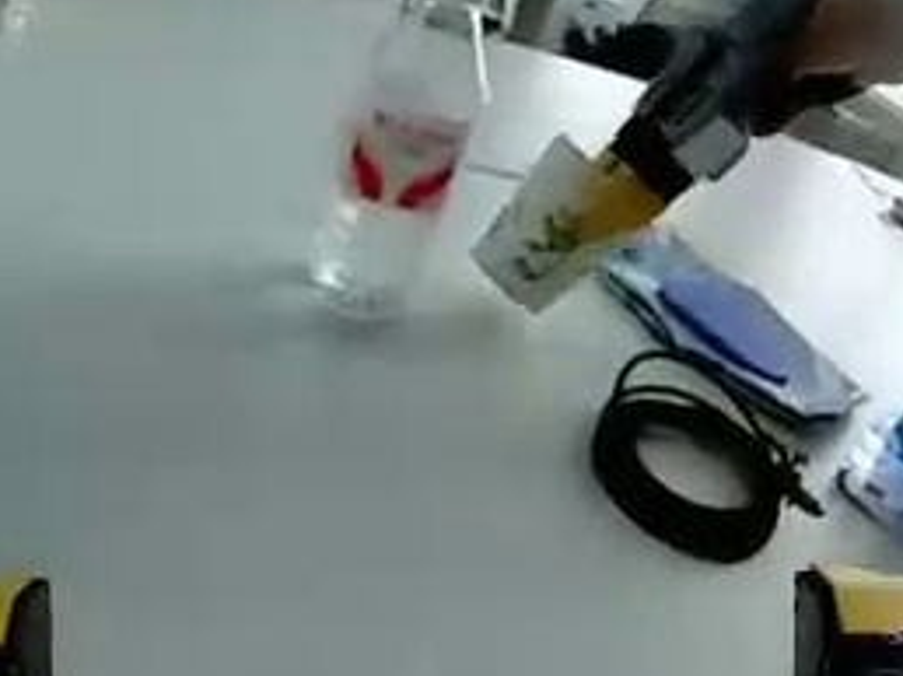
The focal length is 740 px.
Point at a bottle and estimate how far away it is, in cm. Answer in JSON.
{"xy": [404, 145], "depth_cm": 31.8}
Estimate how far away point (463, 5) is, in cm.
30.2
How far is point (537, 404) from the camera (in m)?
0.35
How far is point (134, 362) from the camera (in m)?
0.29
